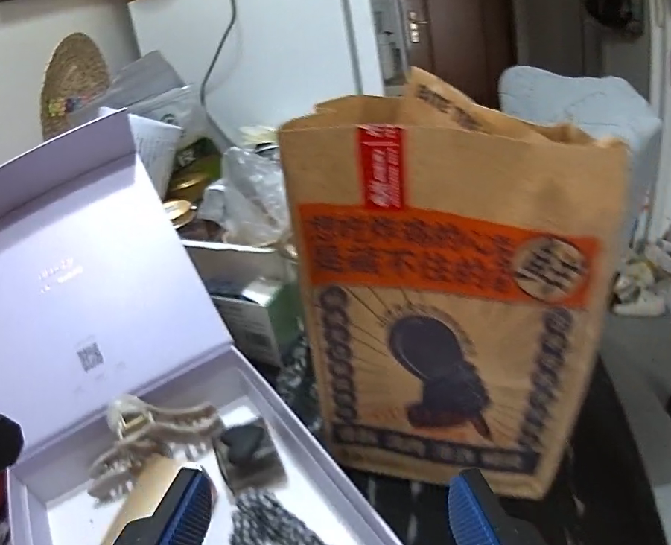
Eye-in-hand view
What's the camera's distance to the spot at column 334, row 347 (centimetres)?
25.3 cm
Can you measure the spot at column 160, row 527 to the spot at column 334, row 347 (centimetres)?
17.7 cm
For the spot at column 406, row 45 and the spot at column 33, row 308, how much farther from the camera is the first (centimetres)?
299.2 cm
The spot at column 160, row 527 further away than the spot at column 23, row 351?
No
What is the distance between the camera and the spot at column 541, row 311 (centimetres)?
19.9 cm
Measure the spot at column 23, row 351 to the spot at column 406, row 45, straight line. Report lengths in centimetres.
364.6 cm
